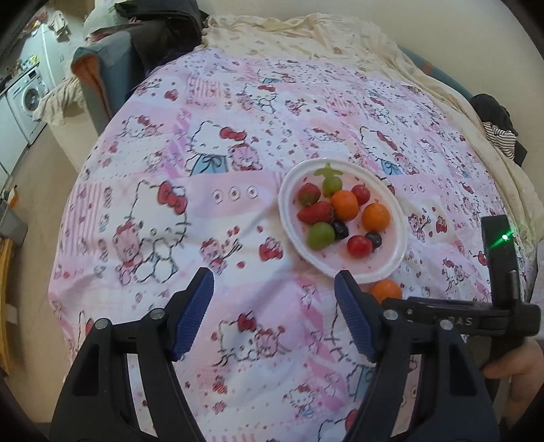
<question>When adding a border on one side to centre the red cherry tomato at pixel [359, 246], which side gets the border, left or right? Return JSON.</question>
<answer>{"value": "right"}</answer>
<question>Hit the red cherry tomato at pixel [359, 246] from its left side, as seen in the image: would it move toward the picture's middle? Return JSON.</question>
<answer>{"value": "no"}</answer>
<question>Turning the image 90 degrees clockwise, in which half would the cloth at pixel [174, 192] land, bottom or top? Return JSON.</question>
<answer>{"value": "top"}</answer>
